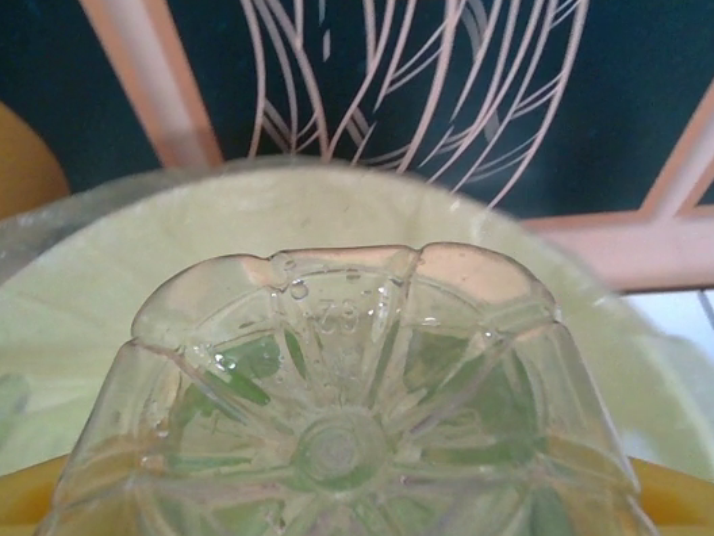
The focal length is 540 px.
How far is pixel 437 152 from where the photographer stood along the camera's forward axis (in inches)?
14.19

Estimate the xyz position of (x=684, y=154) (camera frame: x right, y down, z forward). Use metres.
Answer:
(0.228, -0.079, 0.375)

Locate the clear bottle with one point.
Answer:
(341,450)

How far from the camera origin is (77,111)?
315 mm

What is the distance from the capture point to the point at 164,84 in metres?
0.303

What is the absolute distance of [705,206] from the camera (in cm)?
42.4

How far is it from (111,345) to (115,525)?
19.2cm

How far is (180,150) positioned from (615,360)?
28.3 centimetres

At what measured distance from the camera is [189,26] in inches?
10.80

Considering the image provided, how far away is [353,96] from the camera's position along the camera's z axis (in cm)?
31.9

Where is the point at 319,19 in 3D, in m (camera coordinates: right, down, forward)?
(-0.020, -0.130, 0.276)

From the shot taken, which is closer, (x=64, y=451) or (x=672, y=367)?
(x=672, y=367)

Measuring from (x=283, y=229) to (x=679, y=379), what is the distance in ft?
0.502

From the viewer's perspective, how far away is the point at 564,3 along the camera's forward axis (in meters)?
0.277

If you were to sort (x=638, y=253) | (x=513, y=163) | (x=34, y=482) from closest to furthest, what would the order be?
(x=34, y=482) < (x=513, y=163) < (x=638, y=253)

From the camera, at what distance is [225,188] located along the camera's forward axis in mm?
216

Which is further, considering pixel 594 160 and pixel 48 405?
pixel 594 160
